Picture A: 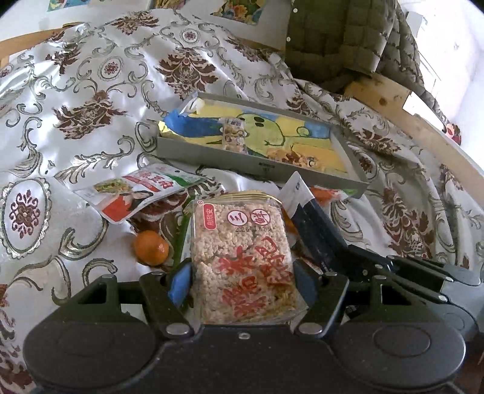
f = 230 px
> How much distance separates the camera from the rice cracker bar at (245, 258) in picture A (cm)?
Around 14.3 cm.
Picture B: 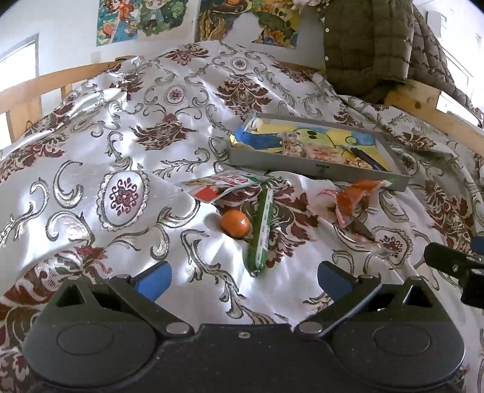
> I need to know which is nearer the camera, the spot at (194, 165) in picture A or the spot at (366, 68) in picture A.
The spot at (194, 165) in picture A.
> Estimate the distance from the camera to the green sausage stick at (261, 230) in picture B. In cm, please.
Around 26.3 cm.
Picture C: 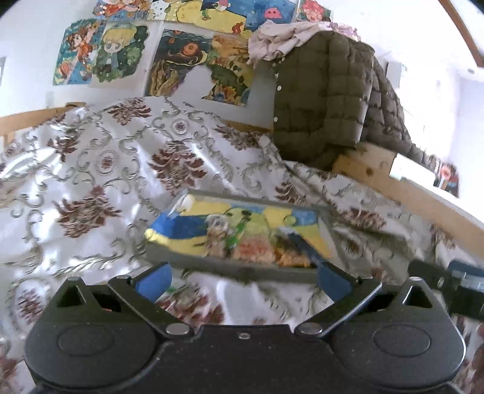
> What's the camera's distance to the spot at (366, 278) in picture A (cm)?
Around 17.4 cm.
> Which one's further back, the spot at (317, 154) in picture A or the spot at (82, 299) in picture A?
The spot at (317, 154) in picture A.
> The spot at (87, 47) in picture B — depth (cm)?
Around 77.7 cm.
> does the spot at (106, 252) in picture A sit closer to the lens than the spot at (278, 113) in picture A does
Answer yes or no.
Yes.
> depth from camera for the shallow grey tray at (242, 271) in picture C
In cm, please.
Around 34.9 cm.
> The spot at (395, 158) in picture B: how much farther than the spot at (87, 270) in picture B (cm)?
Around 25.9 cm.
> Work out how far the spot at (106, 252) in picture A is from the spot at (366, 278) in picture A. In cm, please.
Around 23.1 cm.
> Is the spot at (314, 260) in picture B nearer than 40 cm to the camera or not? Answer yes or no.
Yes.
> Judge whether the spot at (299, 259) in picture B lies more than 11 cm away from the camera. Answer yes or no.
Yes.
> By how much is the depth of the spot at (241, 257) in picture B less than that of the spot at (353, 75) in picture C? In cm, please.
41.2 cm.
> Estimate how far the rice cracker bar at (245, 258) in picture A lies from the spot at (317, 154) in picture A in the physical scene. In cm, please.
Around 37.8 cm.
